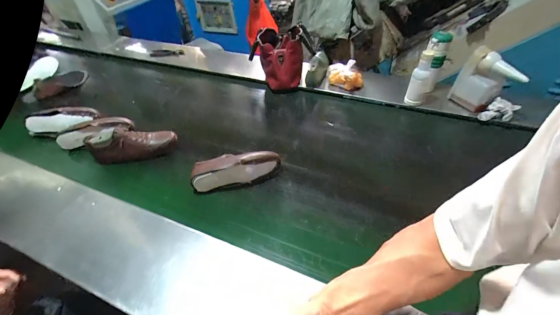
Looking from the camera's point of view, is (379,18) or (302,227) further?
(379,18)

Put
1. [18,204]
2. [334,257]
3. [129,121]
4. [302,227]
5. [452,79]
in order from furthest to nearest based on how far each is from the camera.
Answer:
[452,79] → [129,121] → [18,204] → [302,227] → [334,257]

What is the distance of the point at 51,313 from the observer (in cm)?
83.6

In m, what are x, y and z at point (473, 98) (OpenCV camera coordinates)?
(0.710, -0.218, 1.001)

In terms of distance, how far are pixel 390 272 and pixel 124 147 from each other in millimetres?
923

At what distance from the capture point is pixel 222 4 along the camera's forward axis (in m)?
2.202

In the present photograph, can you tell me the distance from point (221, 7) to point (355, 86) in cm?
164.8

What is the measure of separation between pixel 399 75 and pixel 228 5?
162.3cm

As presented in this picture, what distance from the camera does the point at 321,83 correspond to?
122.1 centimetres

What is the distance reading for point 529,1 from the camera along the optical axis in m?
1.003

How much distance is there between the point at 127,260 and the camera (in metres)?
0.678

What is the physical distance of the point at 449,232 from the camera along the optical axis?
352mm

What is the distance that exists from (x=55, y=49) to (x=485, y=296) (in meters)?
2.313

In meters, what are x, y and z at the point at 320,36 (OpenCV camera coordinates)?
(0.203, -0.609, 1.364)

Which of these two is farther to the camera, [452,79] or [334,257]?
[452,79]

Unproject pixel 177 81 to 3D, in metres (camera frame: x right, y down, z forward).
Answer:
(-0.489, -0.361, 1.294)

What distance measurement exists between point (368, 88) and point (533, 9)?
632 millimetres

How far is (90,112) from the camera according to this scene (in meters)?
1.088

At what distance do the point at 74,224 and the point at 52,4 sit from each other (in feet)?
6.276

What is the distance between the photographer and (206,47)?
1.506 metres

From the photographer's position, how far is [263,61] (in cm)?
117.9

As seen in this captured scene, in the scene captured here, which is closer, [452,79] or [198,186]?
[198,186]

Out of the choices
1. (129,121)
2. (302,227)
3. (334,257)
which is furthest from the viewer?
(129,121)
